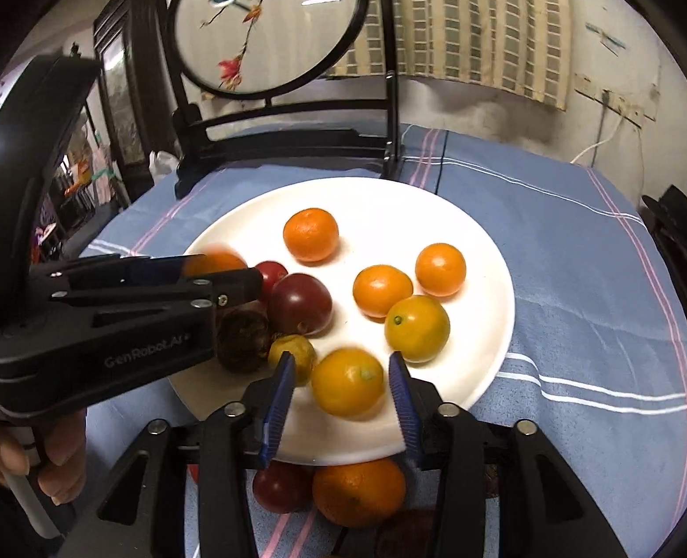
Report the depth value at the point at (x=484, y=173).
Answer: 13.3 in.
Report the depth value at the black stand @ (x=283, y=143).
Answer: 13.8 in.
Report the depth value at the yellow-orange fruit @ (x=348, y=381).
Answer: 4.6 in.
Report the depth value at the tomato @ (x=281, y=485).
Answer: 3.9 in.
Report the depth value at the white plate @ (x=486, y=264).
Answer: 7.1 in.
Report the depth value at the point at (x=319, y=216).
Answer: 8.1 in.
